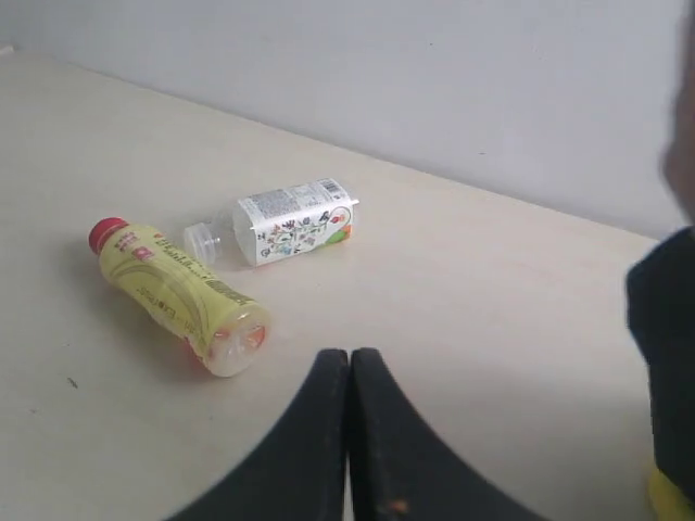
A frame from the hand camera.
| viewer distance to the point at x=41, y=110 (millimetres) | 796 |
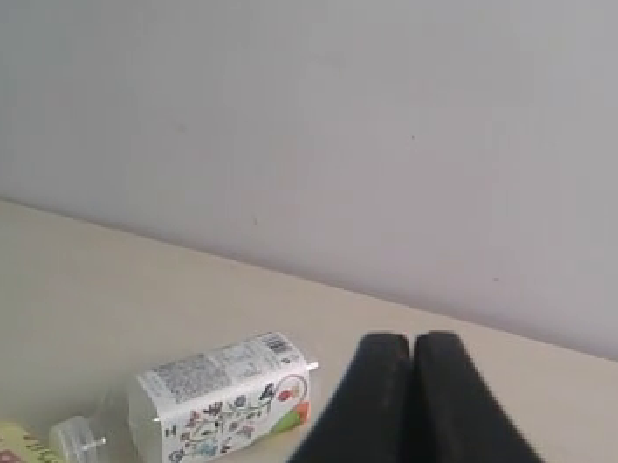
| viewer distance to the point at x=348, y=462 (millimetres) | 85 |
